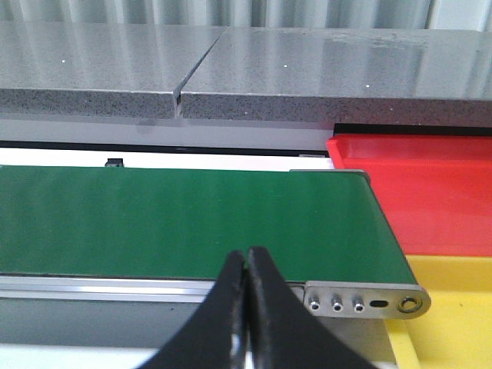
How far above or below the gripper's pointing line is the yellow tray seen at 451,336 in the wrist camera image?
[A] 147 millimeters down
[B] 147 millimeters up
Answer:
A
How far does the arm still need to advance before the fingertips are even with the yellow tray seen at 451,336?
[A] 134 millimeters
[B] 61 millimeters
[C] 294 millimeters
[D] 645 millimeters
Answer:
A
Operator check: the yellow tray seen at 451,336 left or right of TCP?
[A] right
[B] left
Answer:
A
